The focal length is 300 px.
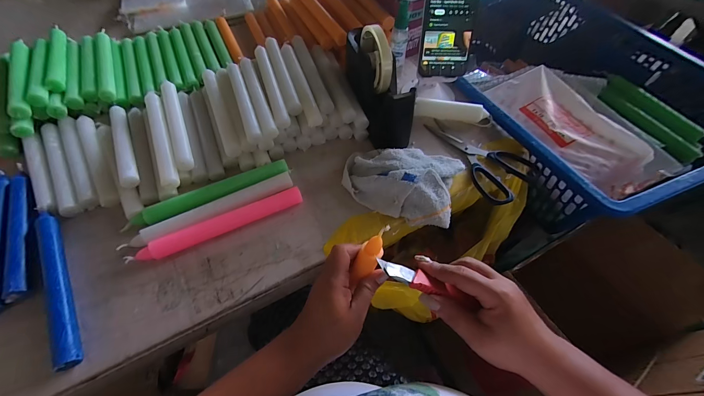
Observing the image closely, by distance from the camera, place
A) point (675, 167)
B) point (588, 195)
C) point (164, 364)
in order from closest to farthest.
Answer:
point (588, 195) < point (675, 167) < point (164, 364)

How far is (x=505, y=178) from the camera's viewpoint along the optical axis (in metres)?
0.471

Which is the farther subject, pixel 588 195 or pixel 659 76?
pixel 659 76

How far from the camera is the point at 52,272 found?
342mm

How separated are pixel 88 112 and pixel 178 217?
0.293 m

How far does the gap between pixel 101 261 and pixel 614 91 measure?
0.964 m

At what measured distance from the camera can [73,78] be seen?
49.3cm

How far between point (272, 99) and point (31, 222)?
34.3 cm

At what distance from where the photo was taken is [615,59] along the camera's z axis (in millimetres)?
682

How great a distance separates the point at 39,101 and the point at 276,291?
18.23 inches

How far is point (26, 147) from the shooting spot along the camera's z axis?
17.41 inches

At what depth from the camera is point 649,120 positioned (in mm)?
595

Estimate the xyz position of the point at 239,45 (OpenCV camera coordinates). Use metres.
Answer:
(-0.231, -0.314, 0.619)

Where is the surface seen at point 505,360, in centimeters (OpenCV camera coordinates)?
(13.4, 14.2, 26.2)

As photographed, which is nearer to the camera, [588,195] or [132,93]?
[588,195]

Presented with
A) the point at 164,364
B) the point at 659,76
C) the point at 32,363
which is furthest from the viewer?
the point at 164,364

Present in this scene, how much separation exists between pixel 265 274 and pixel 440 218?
23.5 cm

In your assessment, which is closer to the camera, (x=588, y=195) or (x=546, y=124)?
(x=588, y=195)

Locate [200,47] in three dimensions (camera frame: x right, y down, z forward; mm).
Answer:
(-298, -297, 592)

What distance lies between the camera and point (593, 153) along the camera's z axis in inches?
19.57

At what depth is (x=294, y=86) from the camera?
0.475 metres

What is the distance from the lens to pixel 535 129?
21.09 inches

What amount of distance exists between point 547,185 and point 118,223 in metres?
0.632
